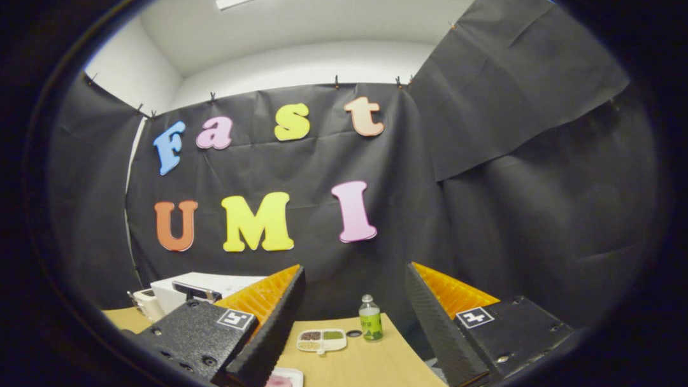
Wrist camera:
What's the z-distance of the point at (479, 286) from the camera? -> Around 23.7 inches.
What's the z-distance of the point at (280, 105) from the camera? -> Around 40.4 inches.
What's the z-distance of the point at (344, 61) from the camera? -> Around 52.4 inches.
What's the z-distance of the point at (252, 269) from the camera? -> Around 32.3 inches.
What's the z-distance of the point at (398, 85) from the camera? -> Around 43.8 inches.
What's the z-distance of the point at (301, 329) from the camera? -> Around 23.9 inches.
